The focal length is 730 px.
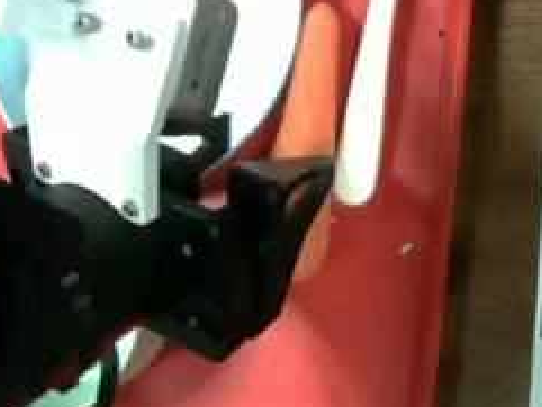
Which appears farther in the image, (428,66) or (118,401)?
(118,401)

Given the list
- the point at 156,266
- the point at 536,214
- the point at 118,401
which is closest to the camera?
the point at 156,266

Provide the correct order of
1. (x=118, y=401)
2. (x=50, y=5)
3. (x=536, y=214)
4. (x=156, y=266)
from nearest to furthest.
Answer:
(x=50, y=5)
(x=156, y=266)
(x=536, y=214)
(x=118, y=401)

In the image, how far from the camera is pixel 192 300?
0.863 feet

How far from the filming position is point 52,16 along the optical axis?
23.6 cm

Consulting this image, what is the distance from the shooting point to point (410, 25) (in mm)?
348

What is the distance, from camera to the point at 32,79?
25.4 cm

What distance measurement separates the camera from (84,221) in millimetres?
245

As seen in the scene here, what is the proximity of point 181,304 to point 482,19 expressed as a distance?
19.0 cm

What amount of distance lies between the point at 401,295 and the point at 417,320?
0.046 ft

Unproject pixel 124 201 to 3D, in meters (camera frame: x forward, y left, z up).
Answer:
(0.250, 0.045, 0.000)

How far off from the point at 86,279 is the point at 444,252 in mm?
159

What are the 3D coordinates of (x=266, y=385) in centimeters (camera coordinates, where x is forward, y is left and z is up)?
(36.8, 0.1, -9.1)

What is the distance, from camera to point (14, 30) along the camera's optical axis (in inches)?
9.20

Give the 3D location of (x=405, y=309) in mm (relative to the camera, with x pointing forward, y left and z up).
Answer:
(337, -63, -50)

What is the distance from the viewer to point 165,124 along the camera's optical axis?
9.50 inches

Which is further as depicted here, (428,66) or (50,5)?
(428,66)

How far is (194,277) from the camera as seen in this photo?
0.846 feet

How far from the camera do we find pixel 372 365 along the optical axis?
1.126 feet

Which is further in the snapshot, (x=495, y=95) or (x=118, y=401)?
(x=118, y=401)

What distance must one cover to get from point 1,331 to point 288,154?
0.164m

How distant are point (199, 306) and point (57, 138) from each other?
71 mm

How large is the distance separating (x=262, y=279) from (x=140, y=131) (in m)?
0.070
